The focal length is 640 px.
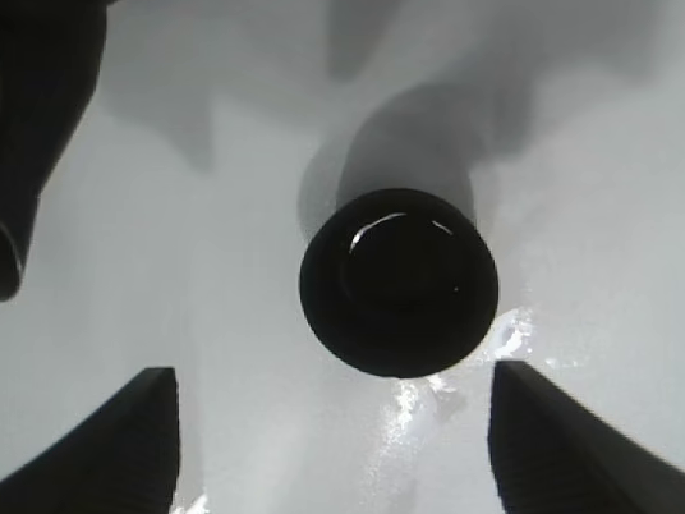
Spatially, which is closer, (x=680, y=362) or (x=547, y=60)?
(x=547, y=60)

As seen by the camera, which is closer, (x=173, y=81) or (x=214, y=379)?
(x=173, y=81)

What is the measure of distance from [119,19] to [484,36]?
0.104m

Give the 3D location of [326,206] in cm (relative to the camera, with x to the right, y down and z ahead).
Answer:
(-0.5, -1.5, 19.3)

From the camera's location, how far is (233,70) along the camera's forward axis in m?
0.184

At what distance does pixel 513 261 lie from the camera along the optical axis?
0.191m

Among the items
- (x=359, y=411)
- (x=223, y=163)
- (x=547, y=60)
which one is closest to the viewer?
(x=547, y=60)

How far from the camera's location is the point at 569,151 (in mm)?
179

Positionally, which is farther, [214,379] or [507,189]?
[214,379]

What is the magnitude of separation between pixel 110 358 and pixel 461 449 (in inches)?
4.80

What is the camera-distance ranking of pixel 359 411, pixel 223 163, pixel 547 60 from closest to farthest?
pixel 547 60
pixel 223 163
pixel 359 411

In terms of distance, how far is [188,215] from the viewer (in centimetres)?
20.0

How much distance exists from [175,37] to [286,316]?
0.299 feet

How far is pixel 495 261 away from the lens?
19.2cm

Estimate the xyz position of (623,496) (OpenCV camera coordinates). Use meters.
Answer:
(0.032, 0.027, 0.076)

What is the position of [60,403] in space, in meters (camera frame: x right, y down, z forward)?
(-0.100, 0.052, 0.227)

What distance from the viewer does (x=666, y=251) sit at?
185mm

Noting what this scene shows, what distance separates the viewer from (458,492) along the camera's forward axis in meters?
0.218

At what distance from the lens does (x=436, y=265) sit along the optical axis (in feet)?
0.617

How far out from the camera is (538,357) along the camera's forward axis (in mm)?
200

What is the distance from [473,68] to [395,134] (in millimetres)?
28

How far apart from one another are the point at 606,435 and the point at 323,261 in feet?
0.338

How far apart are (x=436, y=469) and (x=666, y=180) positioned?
0.114 m
